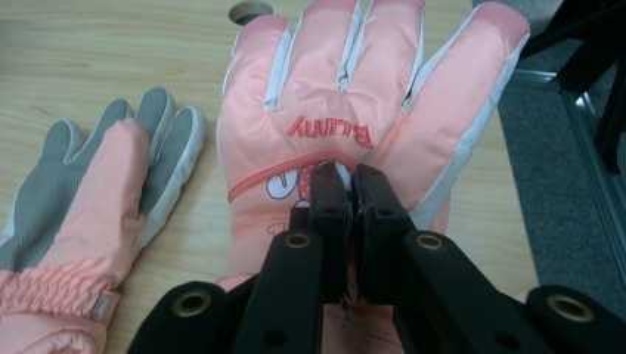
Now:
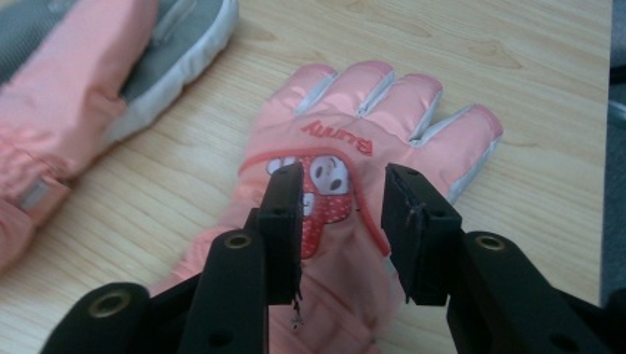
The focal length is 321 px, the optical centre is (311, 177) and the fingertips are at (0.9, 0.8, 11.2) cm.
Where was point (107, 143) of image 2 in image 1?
[138, 251]
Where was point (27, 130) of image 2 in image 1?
[86, 261]
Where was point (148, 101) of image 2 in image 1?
[159, 208]
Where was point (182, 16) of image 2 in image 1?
[165, 137]
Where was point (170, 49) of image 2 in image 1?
[164, 164]
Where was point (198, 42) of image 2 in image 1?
[184, 152]
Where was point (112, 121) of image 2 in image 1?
[139, 233]
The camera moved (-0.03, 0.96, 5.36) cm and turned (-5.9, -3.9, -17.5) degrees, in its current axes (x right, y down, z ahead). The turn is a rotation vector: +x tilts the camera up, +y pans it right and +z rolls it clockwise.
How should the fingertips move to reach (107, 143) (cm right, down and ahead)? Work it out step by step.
Same point in image 1: (138, 251)
Lens distortion: small
Without the rotation = (138, 251) rotated by (5.9, 3.9, 17.5) degrees = (158, 166)
Disparity in x = 158 − 107 = 51 px
Pixels from centre = 158 − 311 = -153 px
Depth = (focal length × move right − pixels from centre × move ahead) ÷ disparity = (321 × (-0.03) − (-153) × 5.36) ÷ 51 = (-9.63 − (-820.08)) ÷ 51 = 810.45 ÷ 51 = 15.9 cm
Right of the camera = (x − centre x) × depth ÷ focal length = (107 − 311) × 15.9 ÷ 321 = -10.1 cm
Down from the camera = (y − centre y) × depth ÷ focal length = (143 − 177) × 15.9 ÷ 321 = -1.7 cm
Offset = (right, down, depth) − fingertips = (-10.1, -1.7, 15.9) − (0.9, 0.8, 11.2) = (-11.0, -2.5, 4.7) cm
Between the fingers? no
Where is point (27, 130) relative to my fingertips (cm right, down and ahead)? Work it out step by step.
Same point in image 1: (86, 261)
Lens distortion: small
Without the rotation = (86, 261) rotated by (5.9, 3.9, 17.5) degrees = (110, 160)
Disparity in x = 110 − 27 = 83 px
Pixels from centre = 110 − 311 = -201 px
Depth = (focal length × move right − pixels from centre × move ahead) ÷ disparity = (321 × (-0.03) − (-201) × 5.36) ÷ 83 = (-9.63 − (-1077.36)) ÷ 83 = 1067.73 ÷ 83 = 12.9 cm
Right of the camera = (x − centre x) × depth ÷ focal length = (27 − 311) × 12.9 ÷ 321 = -11.4 cm
Down from the camera = (y − centre y) × depth ÷ focal length = (130 − 177) × 12.9 ÷ 321 = -1.9 cm
Offset = (right, down, depth) − fingertips = (-11.4, -1.9, 12.9) − (0.9, 0.8, 11.2) = (-12.3, -2.7, 1.7) cm
Between the fingers? no
